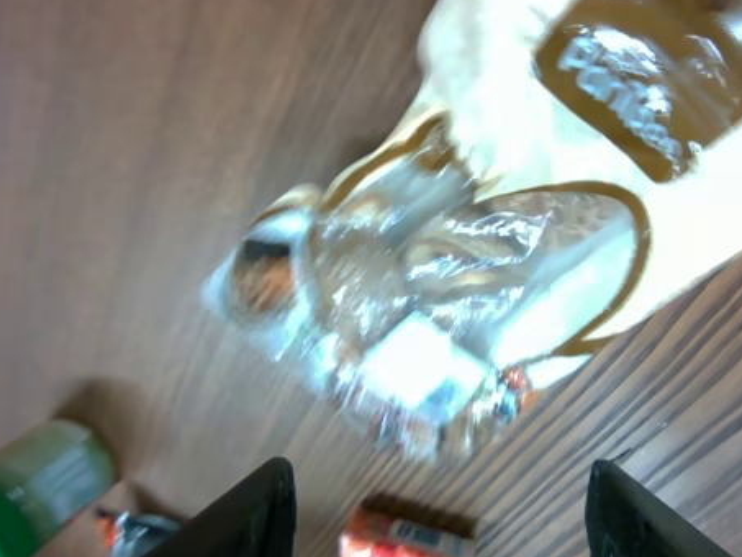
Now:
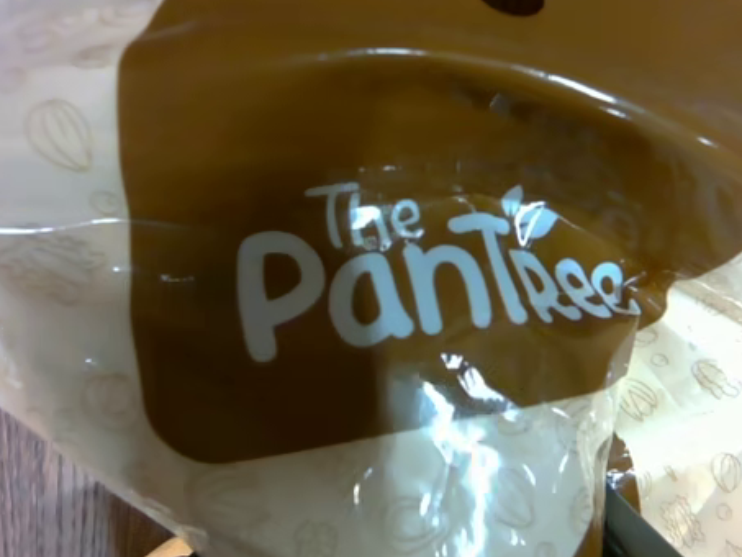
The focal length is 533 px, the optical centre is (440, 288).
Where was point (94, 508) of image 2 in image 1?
[336, 148]
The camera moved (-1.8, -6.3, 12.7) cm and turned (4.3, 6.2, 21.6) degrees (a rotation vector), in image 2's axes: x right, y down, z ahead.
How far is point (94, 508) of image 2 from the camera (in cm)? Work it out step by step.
Same point in image 1: (336, 148)
Lens distortion: small
With the camera's turn undone = (336, 148) rotated by (-4.3, -6.2, -21.6) degrees = (240, 245)
Disparity in y = 245 - 508 = -263 px
Pixels from centre = 245 - 288 = -43 px
Depth = (focal length * move down - pixels from centre * move ahead) / disparity = (533 * (-6.3) - (-43) * 12.7) / (-263) = (-3357.9 - (-546.1)) / (-263) = -2811.8 / (-263) = 10.7 cm
